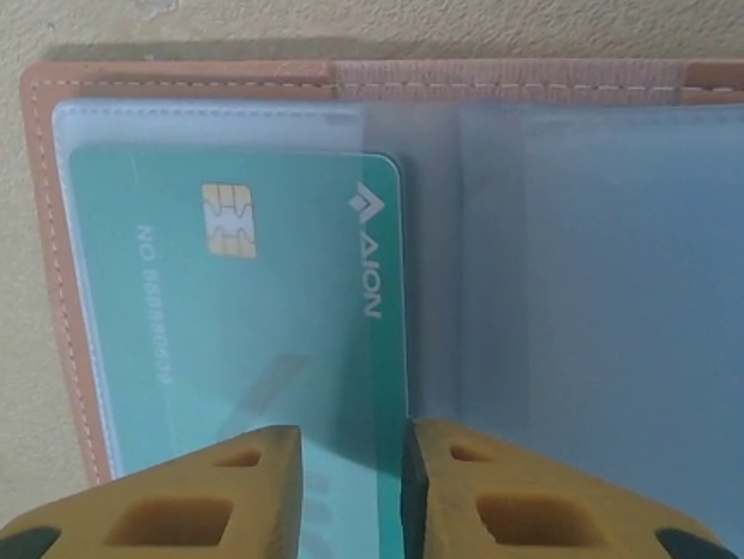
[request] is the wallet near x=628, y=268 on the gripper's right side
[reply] yes
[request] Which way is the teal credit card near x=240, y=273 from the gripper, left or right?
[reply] I'd say left.
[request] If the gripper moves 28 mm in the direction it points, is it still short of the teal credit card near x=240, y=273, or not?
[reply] no
